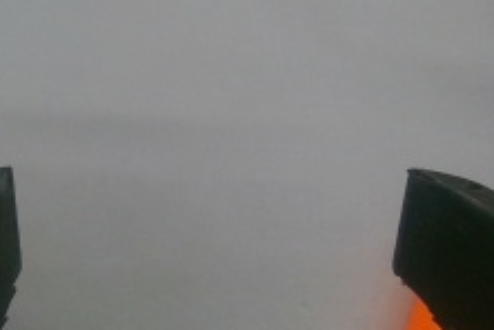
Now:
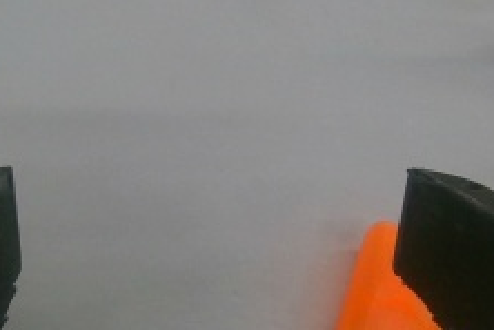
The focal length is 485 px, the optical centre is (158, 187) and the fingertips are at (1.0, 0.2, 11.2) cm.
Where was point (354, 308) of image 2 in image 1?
[419, 326]
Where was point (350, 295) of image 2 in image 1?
[414, 313]
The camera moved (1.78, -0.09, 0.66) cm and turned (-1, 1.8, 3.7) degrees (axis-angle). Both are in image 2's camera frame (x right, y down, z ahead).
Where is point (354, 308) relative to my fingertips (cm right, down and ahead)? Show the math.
In image 1: (419, 326)
Lens distortion: small
Without the rotation = (419, 326) rotated by (1, -1.8, -3.7) degrees = (406, 298)
Disparity in x = 406 − 354 = 52 px
Pixels from centre = 406 − 158 = 248 px
Depth = (focal length × move right − pixels from centre × move ahead) / disparity = (485 × 1.78 − 248 × 0.66) / 52 = (863.3 − 163.68) / 52 = 699.62 / 52 = 13.5 cm
Right of the camera = (x − centre x) × depth / focal length = (354 − 158) × 13.5 / 485 = 5.5 cm
Down from the camera = (y − centre y) × depth / focal length = (308 − 187) × 13.5 / 485 = 3.4 cm
Offset = (right, down, depth) − fingertips = (5.5, 3.4, 13.5) − (1.0, 0.2, 11.2) = (4.5, 3.2, 2.3) cm
Between the fingers? no
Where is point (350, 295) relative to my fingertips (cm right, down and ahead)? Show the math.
In image 1: (414, 313)
Lens distortion: small
Without the rotation = (414, 313) rotated by (1, -1.8, -3.7) degrees = (401, 286)
Disparity in x = 401 − 350 = 51 px
Pixels from centre = 401 − 158 = 243 px
Depth = (focal length × move right − pixels from centre × move ahead) / disparity = (485 × 1.78 − 243 × 0.66) / 51 = (863.3 − 160.38) / 51 = 702.92 / 51 = 13.8 cm
Right of the camera = (x − centre x) × depth / focal length = (350 − 158) × 13.8 / 485 = 5.5 cm
Down from the camera = (y − centre y) × depth / focal length = (295 − 187) × 13.8 / 485 = 3.1 cm
Offset = (right, down, depth) − fingertips = (5.5, 3.1, 13.8) − (1.0, 0.2, 11.2) = (4.5, 2.9, 2.6) cm
Between the fingers? no
